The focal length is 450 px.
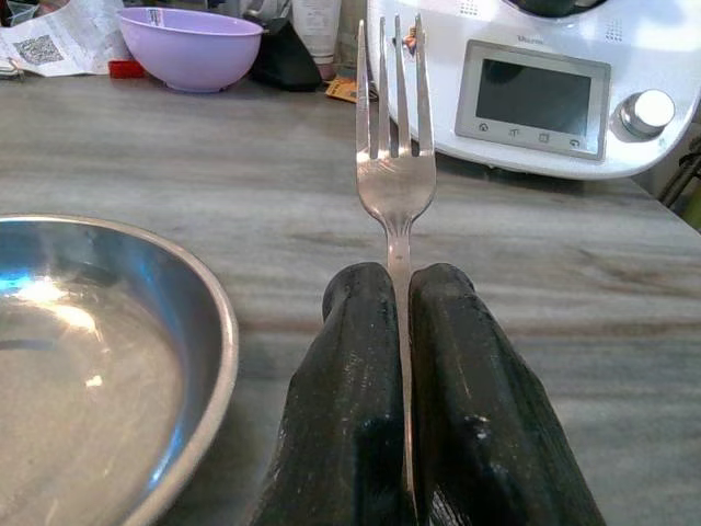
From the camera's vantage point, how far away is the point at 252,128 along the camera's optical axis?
0.408 metres

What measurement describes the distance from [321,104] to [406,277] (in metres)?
0.435

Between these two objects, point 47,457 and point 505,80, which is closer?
point 47,457

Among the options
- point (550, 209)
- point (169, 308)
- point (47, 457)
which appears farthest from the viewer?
point (550, 209)

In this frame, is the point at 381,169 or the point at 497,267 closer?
the point at 381,169

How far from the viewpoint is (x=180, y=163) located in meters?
0.322

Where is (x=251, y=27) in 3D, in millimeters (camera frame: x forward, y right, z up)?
(490, -111, 255)

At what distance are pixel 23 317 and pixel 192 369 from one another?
0.074m

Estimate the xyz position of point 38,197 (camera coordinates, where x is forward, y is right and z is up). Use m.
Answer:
(0.255, -0.181, 0.034)

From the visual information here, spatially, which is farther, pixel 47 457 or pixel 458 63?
pixel 458 63

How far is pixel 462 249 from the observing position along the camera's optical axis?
27.6cm

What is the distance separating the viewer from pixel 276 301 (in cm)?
20.7

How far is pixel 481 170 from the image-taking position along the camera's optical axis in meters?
0.399

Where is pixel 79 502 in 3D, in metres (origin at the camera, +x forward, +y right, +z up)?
(0.118, -0.073, -0.066)

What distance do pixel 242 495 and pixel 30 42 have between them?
52.6 centimetres

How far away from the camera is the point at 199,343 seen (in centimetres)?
15.2

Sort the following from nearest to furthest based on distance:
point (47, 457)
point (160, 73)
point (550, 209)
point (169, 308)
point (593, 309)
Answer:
point (47, 457) < point (169, 308) < point (593, 309) < point (550, 209) < point (160, 73)

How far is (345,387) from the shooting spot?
61 mm

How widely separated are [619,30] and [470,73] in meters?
0.139

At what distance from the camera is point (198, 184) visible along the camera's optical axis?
0.300 m

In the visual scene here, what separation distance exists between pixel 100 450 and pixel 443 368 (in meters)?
0.119

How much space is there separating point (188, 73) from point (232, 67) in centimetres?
4.4

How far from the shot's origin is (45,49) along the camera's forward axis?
456mm
